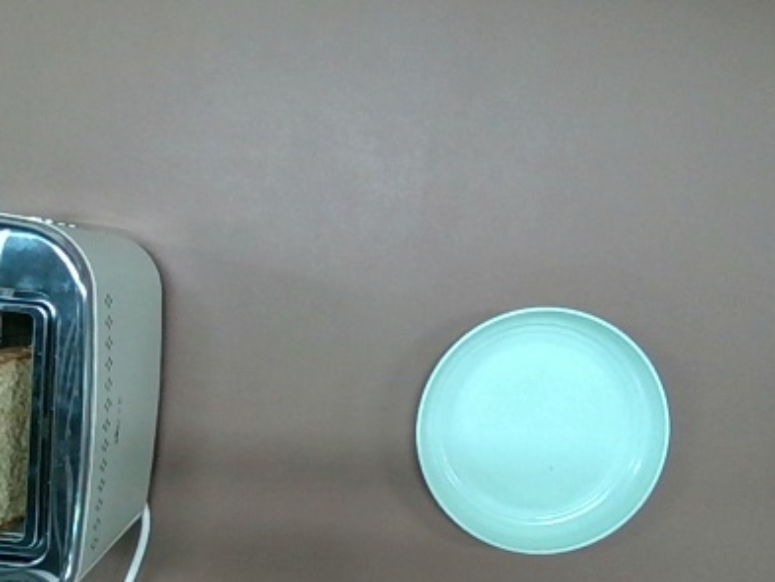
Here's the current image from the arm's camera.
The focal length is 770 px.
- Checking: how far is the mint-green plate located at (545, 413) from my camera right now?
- Roughly 24.3 inches.
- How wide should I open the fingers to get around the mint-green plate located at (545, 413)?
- Roughly 7.8 inches.
